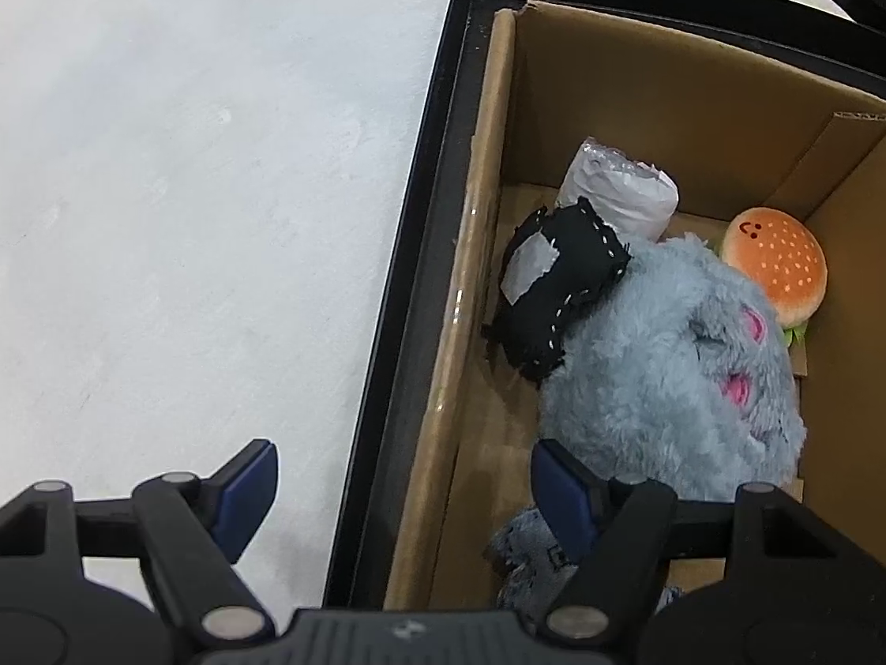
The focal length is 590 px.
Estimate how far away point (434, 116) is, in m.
0.250
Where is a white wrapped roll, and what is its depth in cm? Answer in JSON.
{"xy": [617, 186], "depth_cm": 19.2}
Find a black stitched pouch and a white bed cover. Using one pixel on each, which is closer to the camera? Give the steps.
Black stitched pouch: pixel (560, 293), depth ≈ 18.2 cm
White bed cover: pixel (137, 139), depth ≈ 29.3 cm
Compare the depths: 18.2 < 29.3
Answer: black stitched pouch
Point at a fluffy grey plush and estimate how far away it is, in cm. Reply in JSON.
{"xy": [673, 368], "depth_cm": 14.7}
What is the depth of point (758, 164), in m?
0.194
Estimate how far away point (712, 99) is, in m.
0.174
